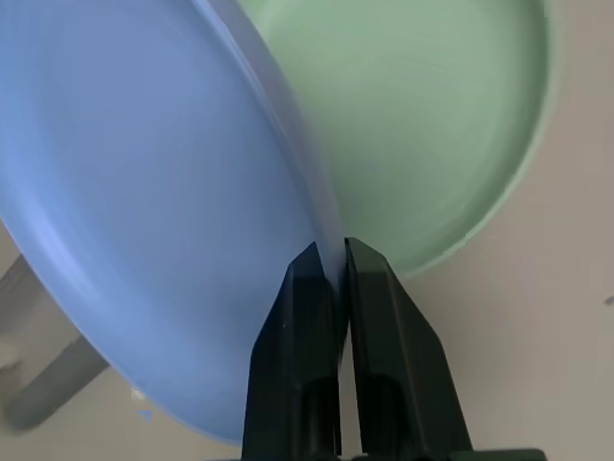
Query: Estimate the distance from the camera to the green plate at [431, 86].
Result: 0.227m
Query: Estimate the real-world distance between the green plate at [431, 86] and the surface at [141, 119].
Result: 0.137m
Query: Can you tell how far the surface at [461, 331] is from the camera?
Result: 0.215m
Query: Find the distance between the surface at [420, 250] and the camera.
Result: 0.216m
Query: From the camera, how far is the surface at [592, 428]?
Result: 0.184m
Query: Let me know the depth of the surface at [517, 371].
Result: 0.201m
Query: Tell which is farther away: the surface at [479, 177] or the surface at [141, 119].
Result: the surface at [479, 177]
